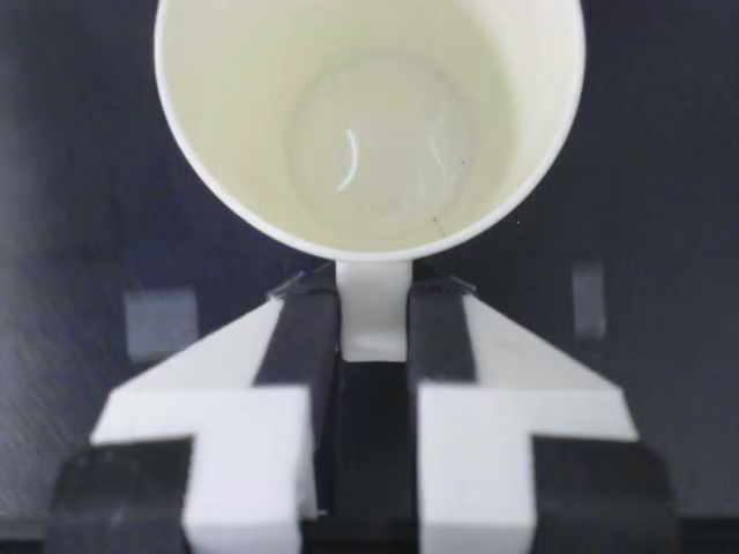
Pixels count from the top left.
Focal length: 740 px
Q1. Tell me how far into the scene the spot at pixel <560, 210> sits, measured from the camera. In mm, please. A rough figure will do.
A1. 229 millimetres

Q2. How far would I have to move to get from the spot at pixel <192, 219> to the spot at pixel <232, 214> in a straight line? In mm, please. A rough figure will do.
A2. 13 millimetres

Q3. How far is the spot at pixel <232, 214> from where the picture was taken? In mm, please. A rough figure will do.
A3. 234 millimetres

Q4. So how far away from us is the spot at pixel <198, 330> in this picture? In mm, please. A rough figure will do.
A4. 234 millimetres

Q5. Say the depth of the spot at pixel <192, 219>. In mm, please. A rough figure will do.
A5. 235 millimetres

